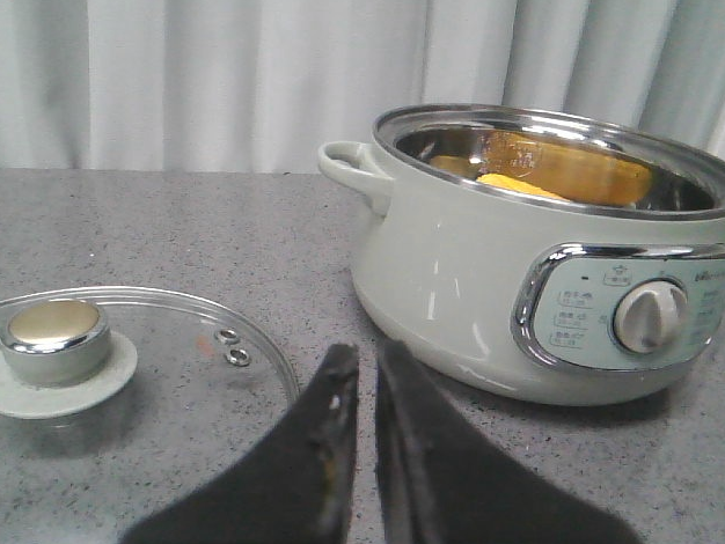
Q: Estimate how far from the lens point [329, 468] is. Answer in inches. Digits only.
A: 2.7
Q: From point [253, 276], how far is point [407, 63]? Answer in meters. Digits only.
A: 0.330
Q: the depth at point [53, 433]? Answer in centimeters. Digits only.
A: 30.4
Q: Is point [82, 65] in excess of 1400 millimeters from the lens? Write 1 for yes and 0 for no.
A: 0
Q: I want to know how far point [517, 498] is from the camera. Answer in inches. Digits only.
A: 2.4
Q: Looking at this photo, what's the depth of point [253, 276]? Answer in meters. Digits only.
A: 0.469
